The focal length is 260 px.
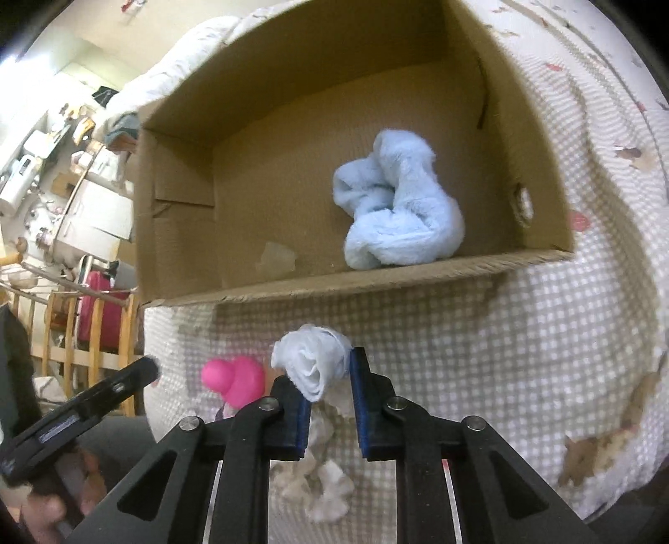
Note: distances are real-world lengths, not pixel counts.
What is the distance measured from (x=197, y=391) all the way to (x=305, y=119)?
0.954 ft

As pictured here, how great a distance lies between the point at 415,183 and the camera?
0.122 m

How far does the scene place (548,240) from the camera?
8.2 cm

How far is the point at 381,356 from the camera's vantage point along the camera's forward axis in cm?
15.6

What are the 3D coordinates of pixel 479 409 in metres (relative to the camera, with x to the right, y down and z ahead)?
(0.086, 0.070, 0.121)

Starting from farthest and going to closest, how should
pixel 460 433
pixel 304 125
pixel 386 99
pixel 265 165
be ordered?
pixel 265 165, pixel 304 125, pixel 386 99, pixel 460 433

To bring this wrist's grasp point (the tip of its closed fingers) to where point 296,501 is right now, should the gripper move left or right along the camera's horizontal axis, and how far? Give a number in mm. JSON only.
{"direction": "left", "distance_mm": 23}

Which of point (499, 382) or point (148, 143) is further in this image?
point (148, 143)

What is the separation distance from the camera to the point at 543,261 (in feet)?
0.231

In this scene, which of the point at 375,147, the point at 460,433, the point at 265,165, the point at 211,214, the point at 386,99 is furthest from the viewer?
the point at 211,214

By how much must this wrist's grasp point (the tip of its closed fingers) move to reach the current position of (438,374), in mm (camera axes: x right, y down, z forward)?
(62, 13, 9)

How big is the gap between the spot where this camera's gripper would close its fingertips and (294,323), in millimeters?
67

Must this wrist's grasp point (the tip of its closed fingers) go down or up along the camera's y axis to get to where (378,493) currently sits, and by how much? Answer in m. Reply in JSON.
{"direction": "down", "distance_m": 0.096}

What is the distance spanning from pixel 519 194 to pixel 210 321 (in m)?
0.267

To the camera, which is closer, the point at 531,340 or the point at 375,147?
the point at 531,340

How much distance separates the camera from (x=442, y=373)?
0.137 metres

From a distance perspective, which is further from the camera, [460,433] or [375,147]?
[375,147]

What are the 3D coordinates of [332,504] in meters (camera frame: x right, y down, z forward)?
(0.000, 0.127, 0.113)

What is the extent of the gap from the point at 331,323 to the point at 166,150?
0.241 meters

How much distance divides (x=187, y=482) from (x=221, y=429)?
26 mm

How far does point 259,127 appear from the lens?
226mm

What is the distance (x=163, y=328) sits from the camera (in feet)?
0.953

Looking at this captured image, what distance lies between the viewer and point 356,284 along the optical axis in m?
0.100

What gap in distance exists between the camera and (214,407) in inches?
8.51

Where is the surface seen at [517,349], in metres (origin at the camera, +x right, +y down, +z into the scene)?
(0.103, 0.033, 0.113)

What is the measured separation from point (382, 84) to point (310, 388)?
0.234 metres

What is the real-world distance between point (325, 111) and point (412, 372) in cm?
22.4
